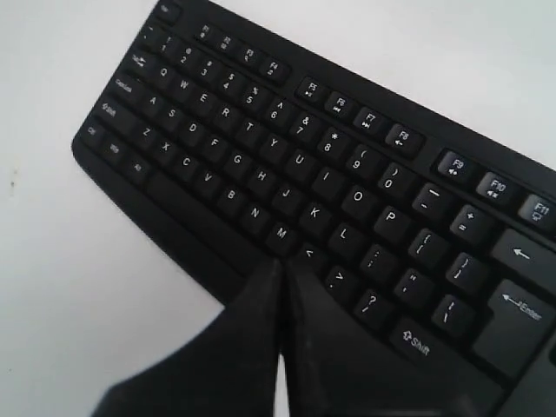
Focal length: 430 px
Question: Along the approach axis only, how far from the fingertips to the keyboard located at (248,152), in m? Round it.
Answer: 0.14m

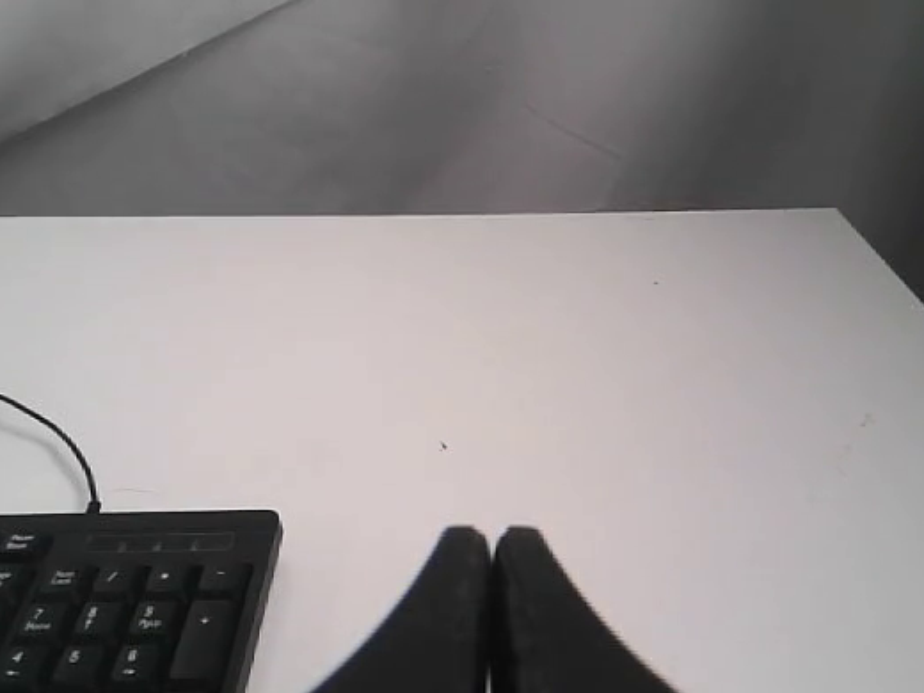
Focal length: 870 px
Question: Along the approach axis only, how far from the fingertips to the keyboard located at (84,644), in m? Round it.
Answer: 0.16m

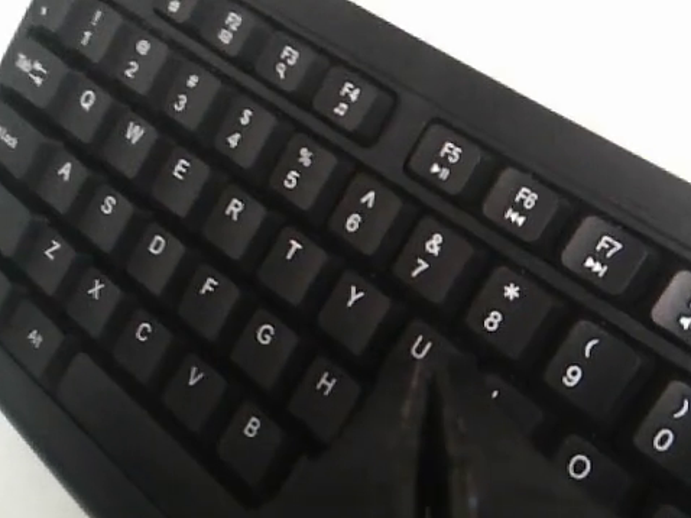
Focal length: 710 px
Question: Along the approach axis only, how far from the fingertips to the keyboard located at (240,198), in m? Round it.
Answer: 0.06m

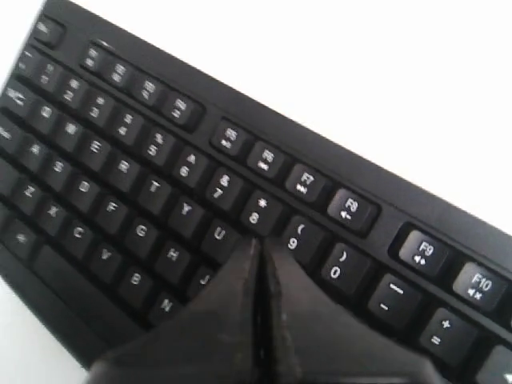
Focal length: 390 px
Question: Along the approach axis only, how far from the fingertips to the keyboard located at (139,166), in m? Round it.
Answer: 0.07m

